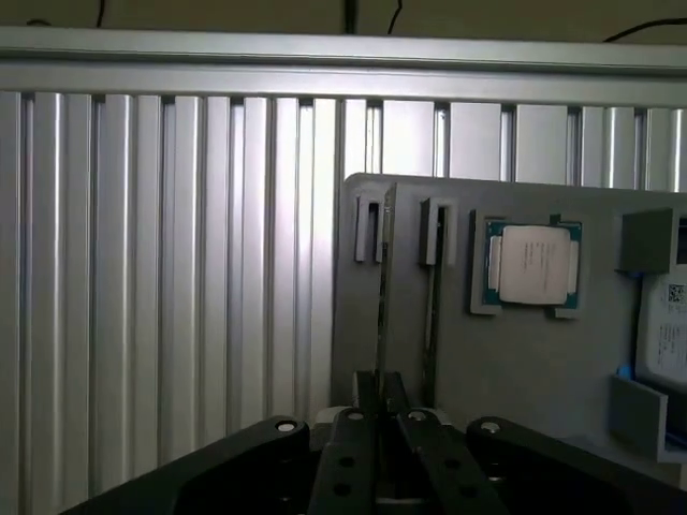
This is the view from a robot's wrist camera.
Query: How far from the camera would you say the point at x=594, y=426 is?
Result: 24.0 centimeters.
Query: Measure how far the point at x=560, y=212 and the point at x=149, y=223 are from each other.
Result: 23.7 centimeters.
Query: Quick one: depth of the point at x=161, y=218?
Result: 24.7 centimeters.
Query: Depth to the point at x=560, y=212, please.
Result: 23.8 centimeters.
Query: Need depth of the point at x=313, y=310 from the camera.
Result: 24.6 centimeters.
Query: Length of the straight line joining the point at x=367, y=309 and the point at x=313, y=310?
Result: 3.2 centimeters.
Query: What's the depth to the point at x=149, y=223?
Result: 24.6 centimeters.
